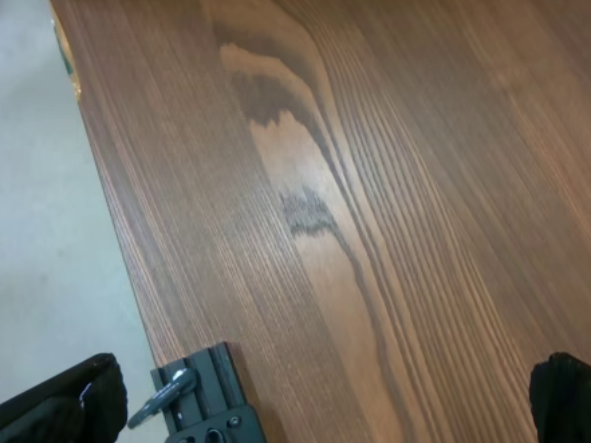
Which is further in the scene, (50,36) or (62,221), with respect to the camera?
(50,36)

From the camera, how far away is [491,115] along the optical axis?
45.2cm

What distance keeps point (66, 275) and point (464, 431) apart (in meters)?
1.086

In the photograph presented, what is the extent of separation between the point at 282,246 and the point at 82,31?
314 mm

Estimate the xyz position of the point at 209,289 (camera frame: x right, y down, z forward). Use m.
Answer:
(-0.074, 0.060, 0.390)

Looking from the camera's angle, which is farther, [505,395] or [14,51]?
[14,51]

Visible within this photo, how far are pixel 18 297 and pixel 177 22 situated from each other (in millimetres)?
958

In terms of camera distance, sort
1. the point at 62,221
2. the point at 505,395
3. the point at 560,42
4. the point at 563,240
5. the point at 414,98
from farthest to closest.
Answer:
the point at 62,221, the point at 560,42, the point at 414,98, the point at 563,240, the point at 505,395

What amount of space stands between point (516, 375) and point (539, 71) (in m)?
0.337

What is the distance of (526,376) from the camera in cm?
36.7

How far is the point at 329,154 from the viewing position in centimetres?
43.4

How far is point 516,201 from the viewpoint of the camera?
1.381ft

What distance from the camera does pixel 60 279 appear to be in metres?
1.157

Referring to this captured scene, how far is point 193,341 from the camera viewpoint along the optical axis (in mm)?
376

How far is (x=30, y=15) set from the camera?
1423mm

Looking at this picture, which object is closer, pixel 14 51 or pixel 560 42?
pixel 560 42

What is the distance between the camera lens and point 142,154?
430 millimetres

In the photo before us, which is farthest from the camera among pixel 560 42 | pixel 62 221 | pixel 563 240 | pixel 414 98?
pixel 62 221

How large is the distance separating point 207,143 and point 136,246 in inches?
4.66

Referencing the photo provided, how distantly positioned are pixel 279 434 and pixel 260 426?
0.033 metres

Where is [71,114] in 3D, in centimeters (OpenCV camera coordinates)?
(-64.2, -31.0, 131.3)

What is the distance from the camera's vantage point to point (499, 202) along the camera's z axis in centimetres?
42.0

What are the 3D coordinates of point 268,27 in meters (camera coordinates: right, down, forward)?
(-0.028, -0.213, 0.482)
